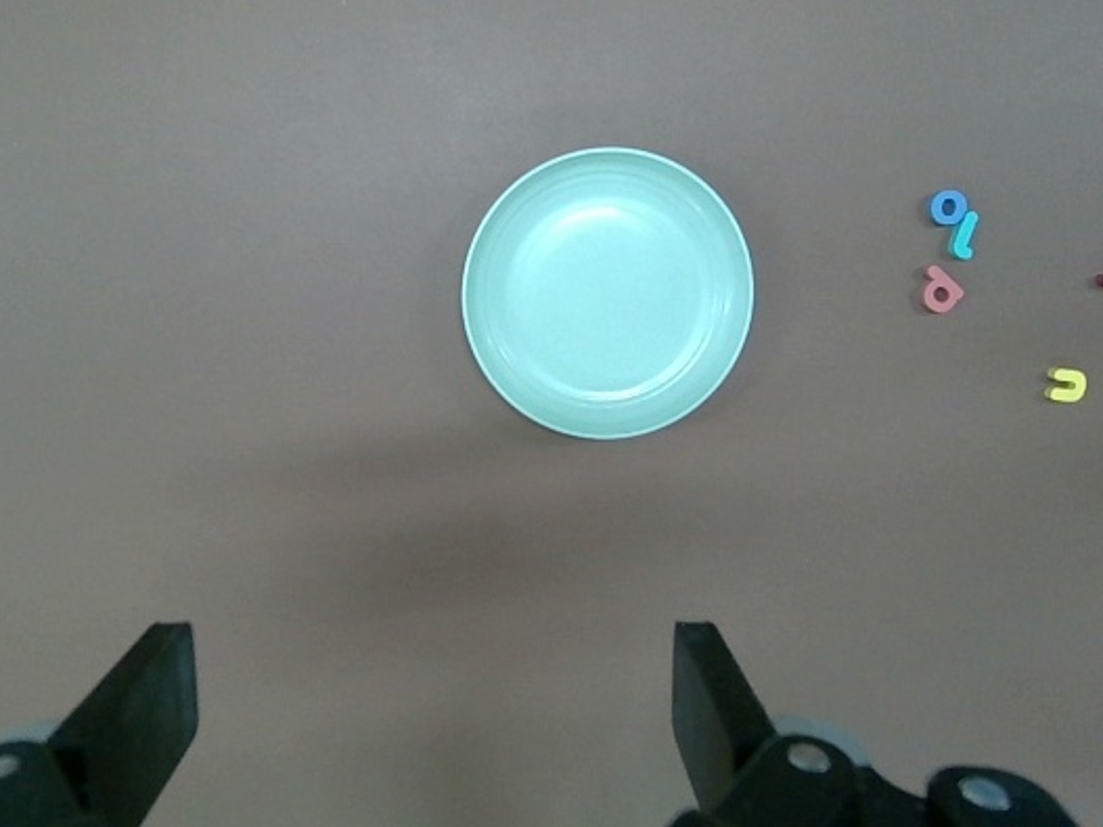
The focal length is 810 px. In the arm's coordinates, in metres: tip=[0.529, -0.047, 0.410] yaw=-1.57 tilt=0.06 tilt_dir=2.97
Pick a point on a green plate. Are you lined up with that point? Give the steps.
Green plate: pixel (610, 292)
Where the gripper would land: (478, 343)
Offset right in the picture ≈ 0.091 m
Offset up in the picture ≈ 0.031 m
Picture right, in the arm's axes = (cos(yaw), sin(yaw)) = (cos(-1.57), sin(-1.57)) = (0.001, -1.000)
Picture up, in the arm's axes = (-sin(yaw), cos(yaw)) = (1.000, 0.001)
Move = offset right · picture right + offset up · picture up = 0.091 · (0.001, -1.000) + 0.031 · (1.000, 0.001) = (0.031, -0.091) m
Target = tip + move = (0.529, -0.047) + (0.031, -0.091) = (0.560, -0.138) m
Distance to move = √(0.031² + (-0.091)²) = 0.096 m
Lined up (within 0.02 m)? 0.096 ≥ 0.02, so no
